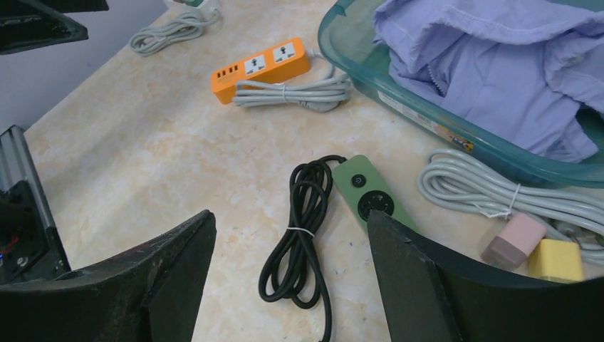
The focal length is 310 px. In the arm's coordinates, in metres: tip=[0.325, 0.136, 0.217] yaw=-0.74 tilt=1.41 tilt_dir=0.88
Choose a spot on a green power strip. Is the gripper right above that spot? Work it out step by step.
Green power strip: at (365, 192)
Going straight down, the gripper lands at: (353, 289)
Error right in the image ≈ 0.025 m
Error up in the image ≈ 0.094 m
Image right, in the arm's axes = (cos(yaw), sin(yaw)) = (cos(-0.74), sin(-0.74)) = (0.738, -0.674)
Image up, in the arm's axes = (-sin(yaw), cos(yaw)) = (0.674, 0.738)
Move = error right · image right + error up · image up = 0.025 · (0.738, -0.674) + 0.094 · (0.674, 0.738) = (0.082, 0.053) m
Target = tip + move = (0.325, 0.136) + (0.082, 0.053) = (0.407, 0.189) m
Length of the move = √(0.082² + 0.053²) = 0.098 m
Lined up (within 0.02 m)? 0.098 ≥ 0.02, so no
